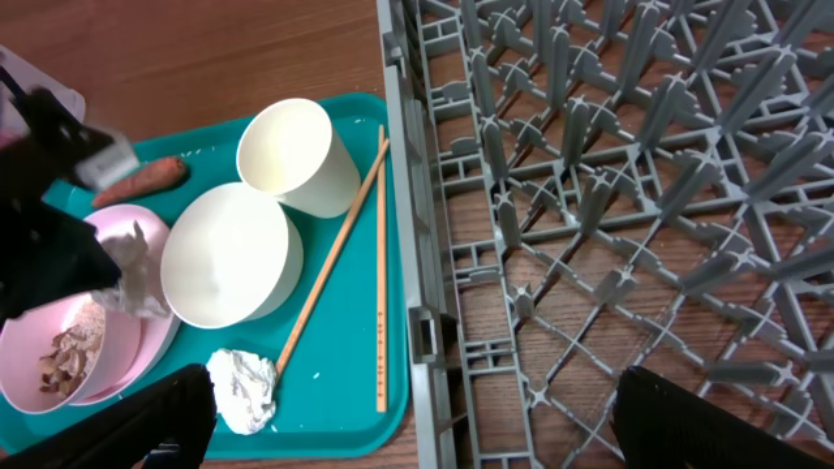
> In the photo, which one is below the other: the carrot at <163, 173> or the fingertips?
In the photo, the fingertips are below the carrot at <163, 173>.
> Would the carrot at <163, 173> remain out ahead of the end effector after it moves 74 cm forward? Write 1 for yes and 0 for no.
0
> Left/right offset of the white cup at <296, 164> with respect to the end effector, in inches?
Close to 3.8 in left.
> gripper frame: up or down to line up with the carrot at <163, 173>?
The gripper should go down.
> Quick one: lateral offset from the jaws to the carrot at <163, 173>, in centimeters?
Approximately 24.8 cm left.
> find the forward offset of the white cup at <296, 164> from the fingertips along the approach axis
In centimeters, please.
I'd say 26.5 cm.
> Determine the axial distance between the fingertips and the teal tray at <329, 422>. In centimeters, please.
Roughly 15.9 cm ahead of the tips.
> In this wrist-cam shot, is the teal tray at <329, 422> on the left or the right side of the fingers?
Hmm, left.
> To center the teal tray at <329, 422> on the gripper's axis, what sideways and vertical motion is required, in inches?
Shift 2.6 in left and 7.6 in down.
